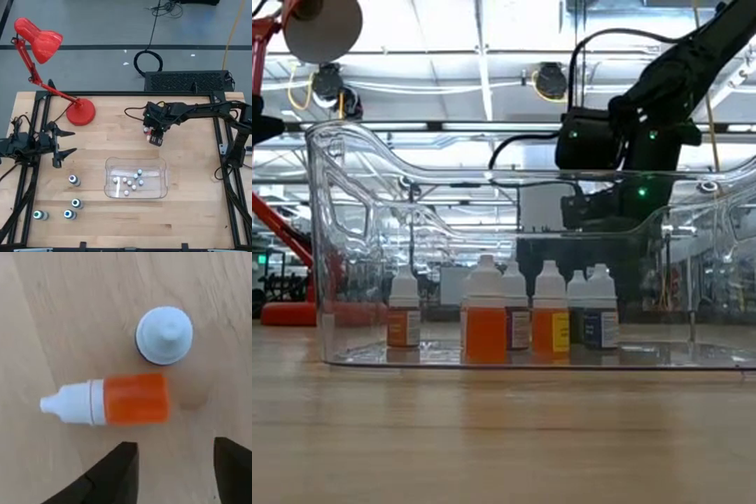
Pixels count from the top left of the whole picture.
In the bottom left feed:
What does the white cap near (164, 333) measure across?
I'd put it at 1.7 cm.
